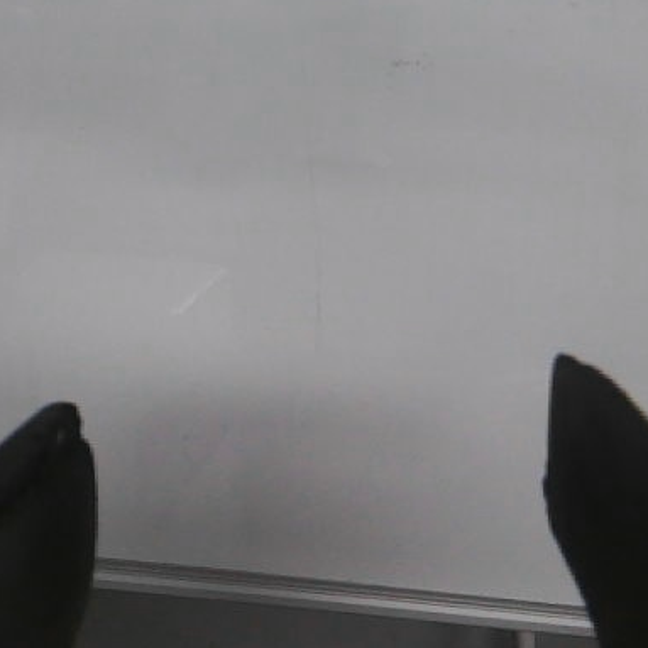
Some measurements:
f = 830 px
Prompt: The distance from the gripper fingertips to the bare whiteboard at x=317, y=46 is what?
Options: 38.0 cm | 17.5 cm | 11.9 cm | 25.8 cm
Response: 17.5 cm

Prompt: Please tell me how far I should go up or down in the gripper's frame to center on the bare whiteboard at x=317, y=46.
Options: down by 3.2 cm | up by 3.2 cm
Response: up by 3.2 cm

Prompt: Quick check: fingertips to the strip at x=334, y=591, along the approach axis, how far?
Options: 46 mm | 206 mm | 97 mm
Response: 206 mm

